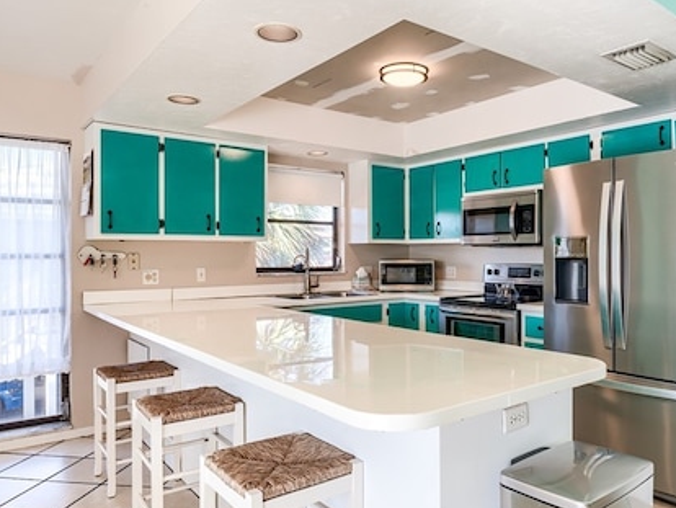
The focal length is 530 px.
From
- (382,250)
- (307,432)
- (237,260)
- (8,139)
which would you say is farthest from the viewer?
(382,250)

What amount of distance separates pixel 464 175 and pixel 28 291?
3440mm

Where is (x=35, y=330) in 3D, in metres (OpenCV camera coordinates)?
(-2.09, 0.53, 3.85)

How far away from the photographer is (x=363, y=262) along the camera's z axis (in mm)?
5424

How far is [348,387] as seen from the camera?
1409 mm

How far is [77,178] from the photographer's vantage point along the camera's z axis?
3.97m

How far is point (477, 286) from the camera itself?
487 centimetres

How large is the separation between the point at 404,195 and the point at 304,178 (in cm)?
99

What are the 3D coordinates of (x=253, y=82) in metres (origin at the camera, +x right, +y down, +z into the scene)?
(-0.44, -0.92, 2.91)

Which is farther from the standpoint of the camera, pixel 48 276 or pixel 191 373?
pixel 48 276

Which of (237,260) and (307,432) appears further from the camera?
(237,260)

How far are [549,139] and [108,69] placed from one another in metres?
2.98

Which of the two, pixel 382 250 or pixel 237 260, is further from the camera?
pixel 382 250

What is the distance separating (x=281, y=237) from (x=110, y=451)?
2.51 m

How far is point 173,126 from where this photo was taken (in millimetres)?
3835

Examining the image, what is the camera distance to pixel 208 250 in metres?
4.43

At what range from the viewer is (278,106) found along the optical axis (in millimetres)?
4171

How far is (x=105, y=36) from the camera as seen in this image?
126 inches

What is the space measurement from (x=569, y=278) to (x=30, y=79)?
380 cm

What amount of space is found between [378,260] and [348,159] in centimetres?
112

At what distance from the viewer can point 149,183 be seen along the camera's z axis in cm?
385

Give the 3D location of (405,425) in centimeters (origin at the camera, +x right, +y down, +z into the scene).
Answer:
(15, 37, 114)

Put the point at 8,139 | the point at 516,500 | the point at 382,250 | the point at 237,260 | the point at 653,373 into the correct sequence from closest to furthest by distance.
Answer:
the point at 516,500, the point at 653,373, the point at 8,139, the point at 237,260, the point at 382,250
